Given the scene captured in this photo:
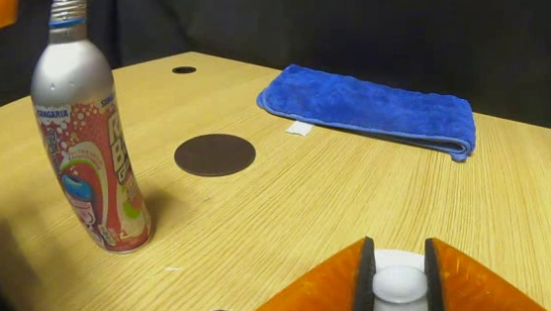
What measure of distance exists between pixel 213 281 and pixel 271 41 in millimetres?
549

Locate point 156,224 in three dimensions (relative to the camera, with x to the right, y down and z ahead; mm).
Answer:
(-110, 70, 259)

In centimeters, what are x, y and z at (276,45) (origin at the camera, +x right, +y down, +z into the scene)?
(-0.8, -25.2, 61.6)

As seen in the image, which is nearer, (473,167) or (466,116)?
(473,167)

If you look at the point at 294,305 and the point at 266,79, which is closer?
the point at 294,305

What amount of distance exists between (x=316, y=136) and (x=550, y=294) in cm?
33.7

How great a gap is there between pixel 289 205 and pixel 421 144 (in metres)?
0.212

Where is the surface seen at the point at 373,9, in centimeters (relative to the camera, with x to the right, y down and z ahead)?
(14.9, -27.5, 45.2)

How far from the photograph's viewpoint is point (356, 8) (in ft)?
1.537

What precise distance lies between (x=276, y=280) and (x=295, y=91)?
1.160 ft

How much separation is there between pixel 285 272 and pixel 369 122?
282mm

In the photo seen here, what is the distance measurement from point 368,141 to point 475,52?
243mm

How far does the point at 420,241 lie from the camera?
0.231 m

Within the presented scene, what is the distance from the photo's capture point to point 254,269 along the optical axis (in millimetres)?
219

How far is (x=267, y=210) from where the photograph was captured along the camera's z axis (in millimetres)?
280

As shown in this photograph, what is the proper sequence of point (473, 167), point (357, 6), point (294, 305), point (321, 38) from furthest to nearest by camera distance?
point (321, 38), point (357, 6), point (473, 167), point (294, 305)

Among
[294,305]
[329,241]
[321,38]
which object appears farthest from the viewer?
[321,38]

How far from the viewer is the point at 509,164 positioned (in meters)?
0.320

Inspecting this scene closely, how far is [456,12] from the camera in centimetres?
37.2

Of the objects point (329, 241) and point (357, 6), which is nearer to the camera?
point (329, 241)

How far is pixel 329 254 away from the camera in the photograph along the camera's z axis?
23.1 centimetres

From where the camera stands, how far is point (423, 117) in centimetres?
41.4

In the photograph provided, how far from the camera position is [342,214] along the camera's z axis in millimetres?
272
